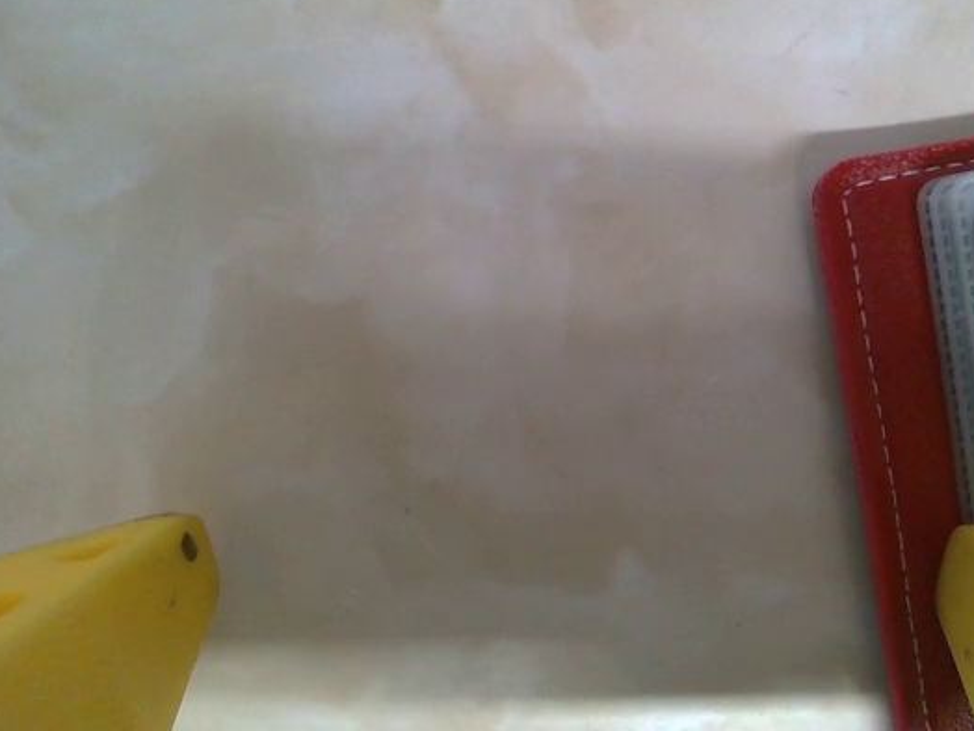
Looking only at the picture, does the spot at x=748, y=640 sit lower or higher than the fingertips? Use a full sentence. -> In the picture, the spot at x=748, y=640 appears lower than the fingertips.
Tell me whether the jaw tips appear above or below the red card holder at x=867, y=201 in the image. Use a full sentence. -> In the image, the jaw tips are below the red card holder at x=867, y=201.
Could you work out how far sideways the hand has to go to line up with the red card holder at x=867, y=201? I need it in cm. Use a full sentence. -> Lining my fingers up with the red card holder at x=867, y=201 takes a sideways move of 3.6 cm to the right.
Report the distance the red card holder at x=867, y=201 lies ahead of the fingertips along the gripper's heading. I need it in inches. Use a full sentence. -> For the fingertips to be even with the red card holder at x=867, y=201, the arm must advance 0.7 in.
